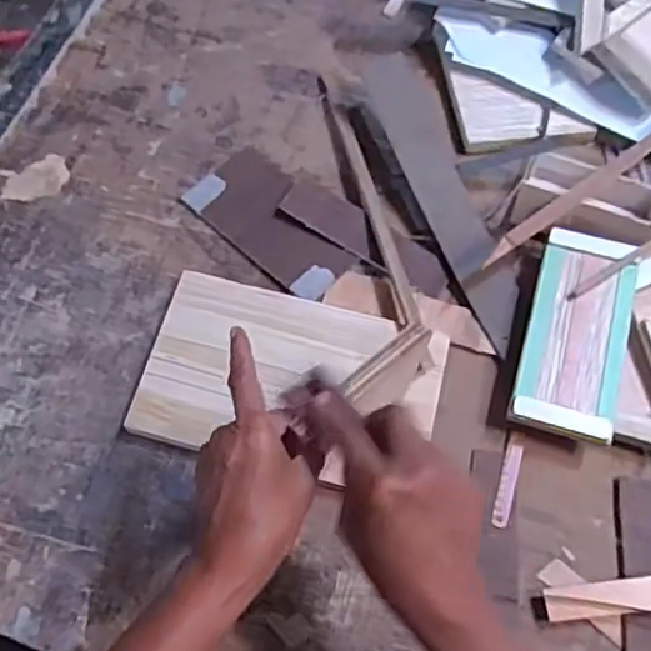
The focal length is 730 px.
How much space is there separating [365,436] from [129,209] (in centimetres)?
37.0

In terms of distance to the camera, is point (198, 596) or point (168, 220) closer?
point (198, 596)

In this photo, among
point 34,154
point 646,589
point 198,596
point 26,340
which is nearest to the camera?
point 198,596

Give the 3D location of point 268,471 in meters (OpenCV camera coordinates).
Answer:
(-0.032, 0.081, 0.403)

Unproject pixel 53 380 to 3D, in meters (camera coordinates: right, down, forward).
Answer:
(-0.227, 0.046, 0.599)

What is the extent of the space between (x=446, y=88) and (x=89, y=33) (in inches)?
15.11

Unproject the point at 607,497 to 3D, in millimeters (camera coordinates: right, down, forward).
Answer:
(221, 135, 577)

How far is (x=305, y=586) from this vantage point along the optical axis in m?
0.538

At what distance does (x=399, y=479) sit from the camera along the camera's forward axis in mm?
382

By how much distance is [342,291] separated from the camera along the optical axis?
0.638 m

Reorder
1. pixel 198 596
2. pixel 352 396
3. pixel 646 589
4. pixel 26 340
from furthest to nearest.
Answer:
pixel 26 340 → pixel 646 589 → pixel 352 396 → pixel 198 596

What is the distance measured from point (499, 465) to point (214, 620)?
282mm

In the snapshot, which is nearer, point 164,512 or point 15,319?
point 164,512

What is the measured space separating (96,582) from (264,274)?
284 millimetres

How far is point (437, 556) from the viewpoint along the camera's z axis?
38.4 cm

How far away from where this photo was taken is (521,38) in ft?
2.357

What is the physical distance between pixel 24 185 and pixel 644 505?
60.8 centimetres

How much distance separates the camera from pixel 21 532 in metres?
0.548

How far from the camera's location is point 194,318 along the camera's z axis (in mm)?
608

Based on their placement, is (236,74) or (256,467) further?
(236,74)

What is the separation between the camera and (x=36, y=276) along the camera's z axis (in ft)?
2.101

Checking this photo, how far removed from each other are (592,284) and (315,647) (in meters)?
0.359

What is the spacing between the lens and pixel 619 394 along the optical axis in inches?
23.31
